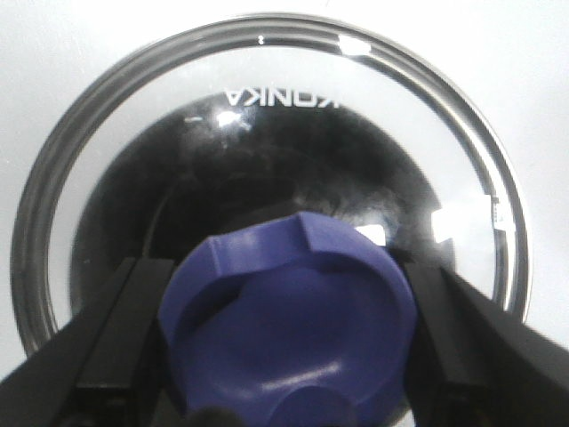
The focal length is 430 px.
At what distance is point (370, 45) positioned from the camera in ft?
0.744

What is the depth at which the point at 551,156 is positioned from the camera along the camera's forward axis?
29.3cm

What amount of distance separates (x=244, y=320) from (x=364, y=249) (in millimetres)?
30

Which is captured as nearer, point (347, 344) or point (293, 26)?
point (347, 344)

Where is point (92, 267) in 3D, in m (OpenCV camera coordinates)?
(-0.090, 0.034, 0.205)

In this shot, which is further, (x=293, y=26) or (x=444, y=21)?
(x=444, y=21)

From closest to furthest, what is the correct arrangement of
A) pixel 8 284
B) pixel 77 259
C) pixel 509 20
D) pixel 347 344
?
1. pixel 347 344
2. pixel 77 259
3. pixel 8 284
4. pixel 509 20

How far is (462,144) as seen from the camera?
23.1cm

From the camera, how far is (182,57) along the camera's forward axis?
0.220 metres

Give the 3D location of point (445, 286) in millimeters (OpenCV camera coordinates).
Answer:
(37, 21, 101)

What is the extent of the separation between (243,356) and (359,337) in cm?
2.6

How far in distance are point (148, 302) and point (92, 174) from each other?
0.136m

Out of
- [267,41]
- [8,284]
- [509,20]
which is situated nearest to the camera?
[267,41]

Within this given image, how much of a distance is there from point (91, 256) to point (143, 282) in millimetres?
124

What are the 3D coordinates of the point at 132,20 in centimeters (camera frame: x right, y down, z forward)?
(-9.7, -11.1, 28.0)

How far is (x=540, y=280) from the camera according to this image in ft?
0.948

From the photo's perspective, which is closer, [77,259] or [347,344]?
[347,344]

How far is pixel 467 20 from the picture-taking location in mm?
293

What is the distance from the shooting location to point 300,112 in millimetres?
214

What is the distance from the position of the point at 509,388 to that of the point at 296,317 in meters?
0.041

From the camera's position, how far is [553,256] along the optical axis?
0.290 metres

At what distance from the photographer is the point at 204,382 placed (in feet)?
0.299

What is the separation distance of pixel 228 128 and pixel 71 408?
0.510 ft
